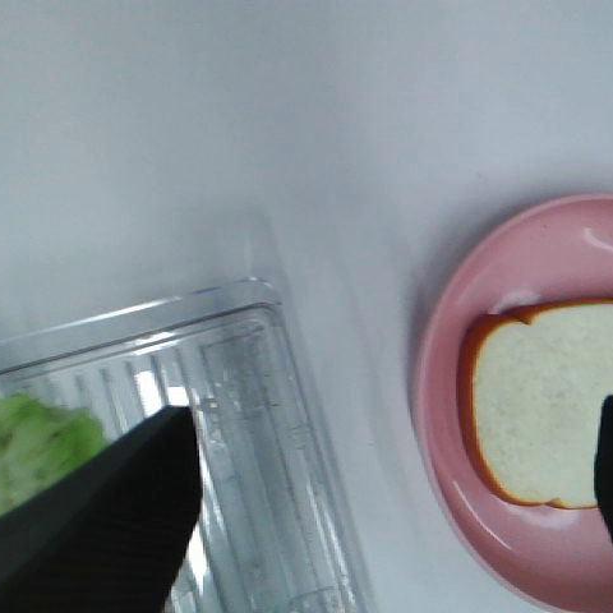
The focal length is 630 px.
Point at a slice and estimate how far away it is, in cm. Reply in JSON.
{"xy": [540, 367], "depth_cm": 31.5}
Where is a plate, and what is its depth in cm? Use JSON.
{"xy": [594, 245], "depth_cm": 34.4}
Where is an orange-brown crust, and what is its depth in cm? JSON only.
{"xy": [483, 325], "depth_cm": 32.2}
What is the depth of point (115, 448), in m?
0.10
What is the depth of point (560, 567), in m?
0.33
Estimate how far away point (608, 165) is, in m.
0.36
